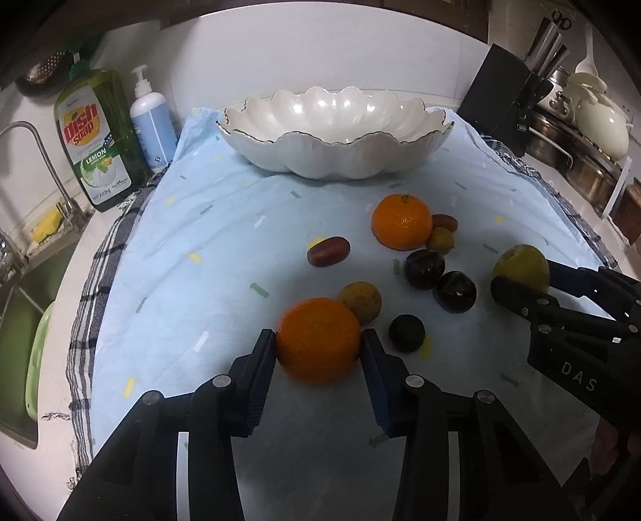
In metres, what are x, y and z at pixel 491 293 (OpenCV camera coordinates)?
(0.121, 0.015, 0.140)

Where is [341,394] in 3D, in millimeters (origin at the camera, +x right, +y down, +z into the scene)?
(12, 65, 119)

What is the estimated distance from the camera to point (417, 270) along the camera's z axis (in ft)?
0.489

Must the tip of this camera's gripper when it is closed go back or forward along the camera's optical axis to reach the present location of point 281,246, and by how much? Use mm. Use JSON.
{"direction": "forward", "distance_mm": 56}

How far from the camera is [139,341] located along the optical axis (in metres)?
0.134

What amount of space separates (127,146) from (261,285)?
0.308 m

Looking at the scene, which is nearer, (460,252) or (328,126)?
(460,252)

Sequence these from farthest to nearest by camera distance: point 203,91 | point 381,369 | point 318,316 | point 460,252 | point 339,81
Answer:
point 339,81 > point 203,91 > point 460,252 > point 318,316 > point 381,369

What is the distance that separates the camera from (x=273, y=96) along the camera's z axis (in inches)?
12.55

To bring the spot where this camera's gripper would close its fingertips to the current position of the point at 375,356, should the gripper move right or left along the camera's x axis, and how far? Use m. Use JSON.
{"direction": "right", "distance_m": 0.024}

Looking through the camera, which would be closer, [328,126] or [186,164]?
[186,164]

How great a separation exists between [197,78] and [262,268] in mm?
359

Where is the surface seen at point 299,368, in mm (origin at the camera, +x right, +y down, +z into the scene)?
(-8, 43, 105)

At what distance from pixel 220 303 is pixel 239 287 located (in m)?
0.018

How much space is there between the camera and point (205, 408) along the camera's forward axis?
0.062m

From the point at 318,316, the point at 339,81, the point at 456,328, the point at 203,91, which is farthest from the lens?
the point at 339,81

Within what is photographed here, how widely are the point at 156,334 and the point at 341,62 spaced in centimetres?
47.7

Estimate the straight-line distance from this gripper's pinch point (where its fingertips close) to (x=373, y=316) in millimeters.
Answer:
34

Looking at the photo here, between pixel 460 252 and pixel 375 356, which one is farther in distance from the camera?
pixel 460 252

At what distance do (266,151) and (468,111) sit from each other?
48.2cm

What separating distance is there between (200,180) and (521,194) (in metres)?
0.424

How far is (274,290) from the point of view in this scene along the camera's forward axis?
0.162 metres

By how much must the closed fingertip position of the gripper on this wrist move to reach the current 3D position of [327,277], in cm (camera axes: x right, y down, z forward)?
(0.7, -3.2, 3.7)

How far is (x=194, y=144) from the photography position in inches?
12.56

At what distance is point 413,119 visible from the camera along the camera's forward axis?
11.17 inches

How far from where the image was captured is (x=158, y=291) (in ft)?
0.527

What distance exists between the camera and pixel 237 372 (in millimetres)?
85
